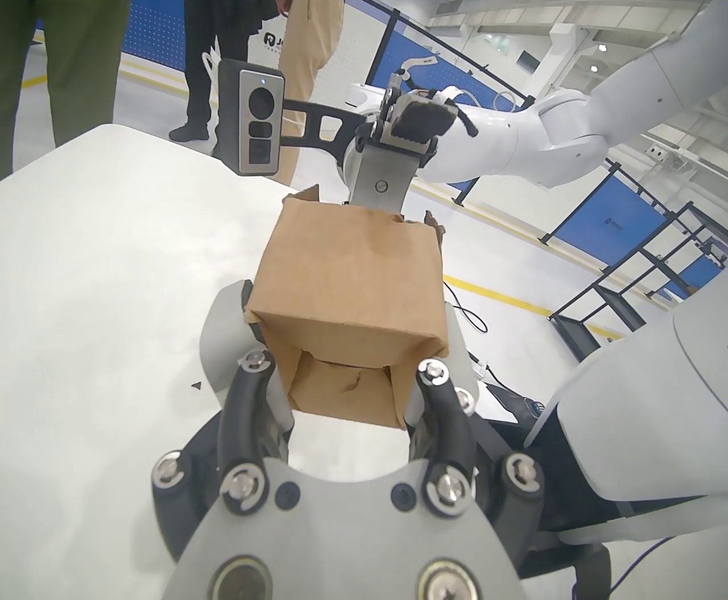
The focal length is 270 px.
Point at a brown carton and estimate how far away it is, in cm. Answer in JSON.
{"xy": [347, 303], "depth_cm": 10.7}
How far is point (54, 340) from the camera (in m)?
0.207
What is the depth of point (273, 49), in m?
2.140
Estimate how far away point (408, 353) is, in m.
0.114
